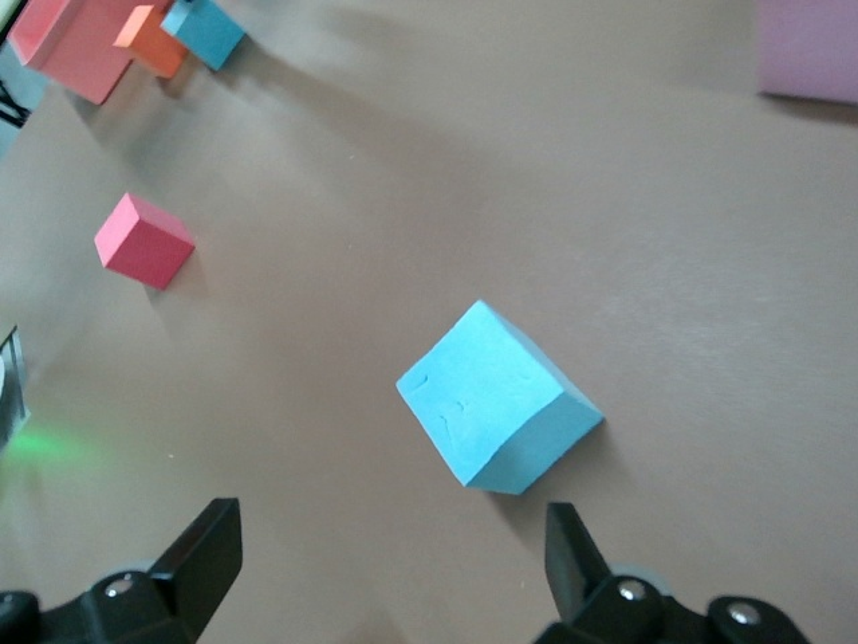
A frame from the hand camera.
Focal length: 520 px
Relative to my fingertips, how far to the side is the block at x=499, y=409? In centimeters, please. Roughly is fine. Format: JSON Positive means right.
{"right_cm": 4}
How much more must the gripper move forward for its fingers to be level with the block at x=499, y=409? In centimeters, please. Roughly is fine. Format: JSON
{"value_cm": 5}
